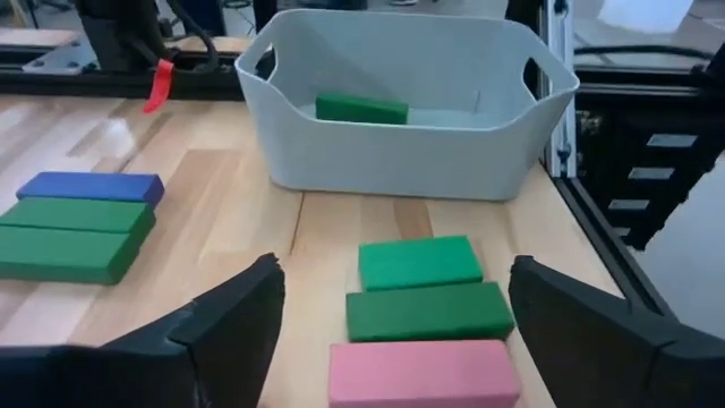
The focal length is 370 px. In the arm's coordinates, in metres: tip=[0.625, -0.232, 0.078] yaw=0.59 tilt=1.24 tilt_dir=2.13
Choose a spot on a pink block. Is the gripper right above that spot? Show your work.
Pink block: at (425, 372)
Spot straight below the gripper: (380, 370)
Offset right in the image ≈ 0.018 m
Offset up in the image ≈ 0.000 m
Image right, in the arm's axes = (cos(yaw), sin(yaw)) = (cos(0.59), sin(0.59)) = (0.831, 0.556)
Image up, in the arm's axes = (-sin(yaw), cos(yaw)) = (-0.556, 0.831)
Move = offset right × image right + offset up × image up = 0.018 × (0.831, 0.556) + 0.000 × (-0.556, 0.831) = (0.015, 0.010) m
Target = tip + move = (0.625, -0.232) + (0.015, 0.010) = (0.640, -0.222) m
Distance to move = √(0.015² + 0.010²) = 0.018 m
Lined up (within 0.02 m)? 0.018 < 0.02, so yes
